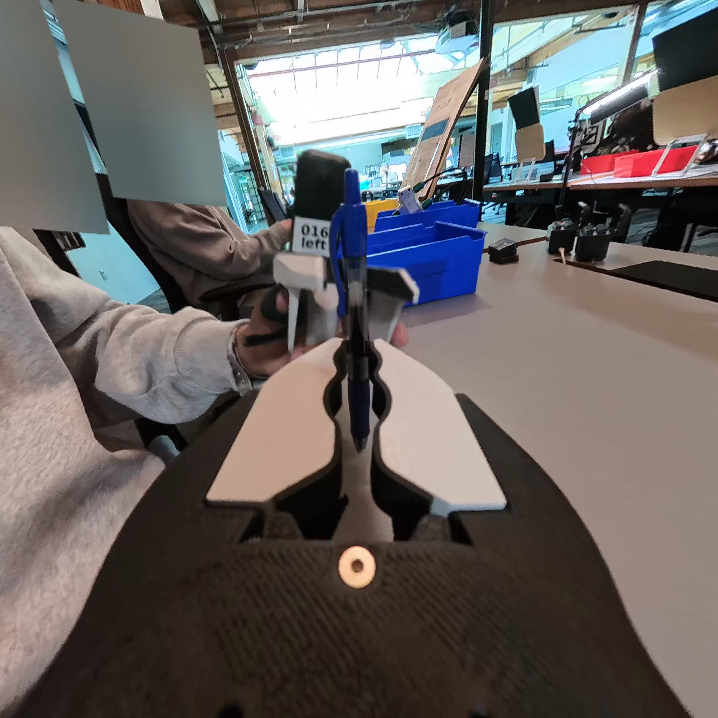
the spot at (676, 16) camera depth: 4.924 meters
depth of the spot at (71, 539): 0.216 meters
farther of the spot at (355, 285) and the spot at (553, 717): the spot at (355, 285)
the spot at (161, 269) or the spot at (518, 16) farther away: the spot at (518, 16)
the spot at (611, 178) / the spot at (553, 717) distance: 2.631 meters
the spot at (611, 178) distance to camera: 1.846 meters
3D dist the spot at (161, 269) to the spot at (676, 16): 8.816 meters
